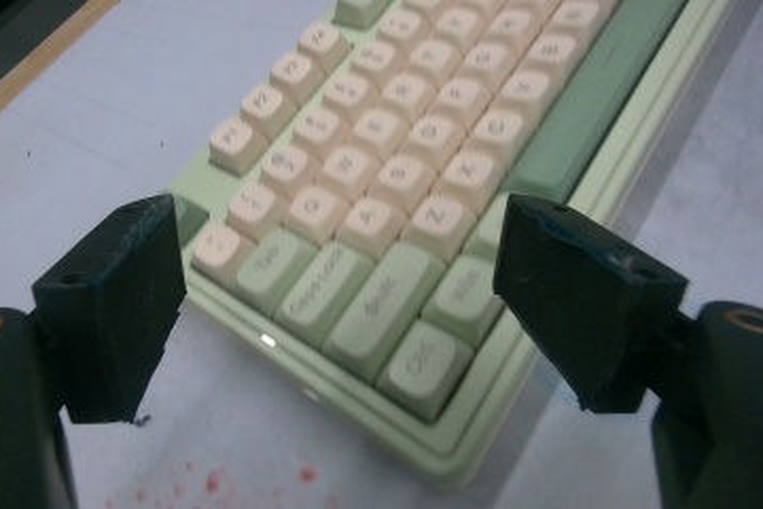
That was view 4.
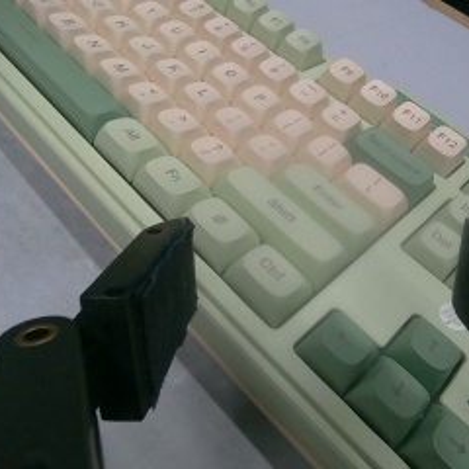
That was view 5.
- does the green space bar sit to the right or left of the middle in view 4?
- Right.
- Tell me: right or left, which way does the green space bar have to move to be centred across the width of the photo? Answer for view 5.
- Right.
